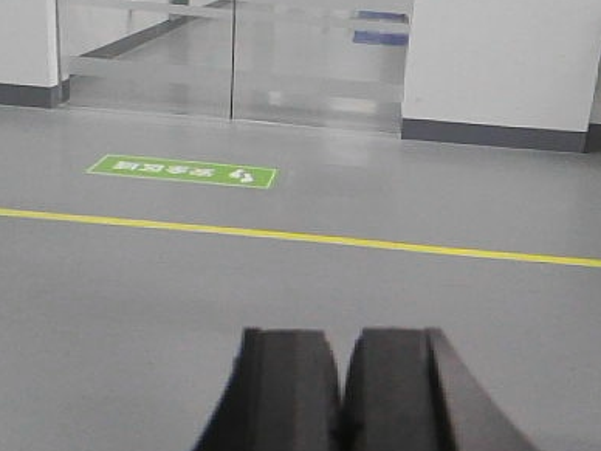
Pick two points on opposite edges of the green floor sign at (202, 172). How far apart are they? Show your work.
Actual span ≈ 74.6 cm
Endpoints: (94, 164), (274, 178)
Span in the image = √((274 - 94)² + (178 - 164)²) = 181 px
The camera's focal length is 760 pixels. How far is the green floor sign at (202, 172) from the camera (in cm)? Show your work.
Depth = focal length × actual span / span in the image = 760 × 74.6 / 181 = 313.2 cm
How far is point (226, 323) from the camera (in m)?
2.01
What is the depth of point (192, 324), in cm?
199.0
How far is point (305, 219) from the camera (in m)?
2.75
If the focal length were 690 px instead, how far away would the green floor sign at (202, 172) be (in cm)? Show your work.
Depth = focal length × actual span / span in the image = 690 × 74.6 / 181 = 284.4 cm
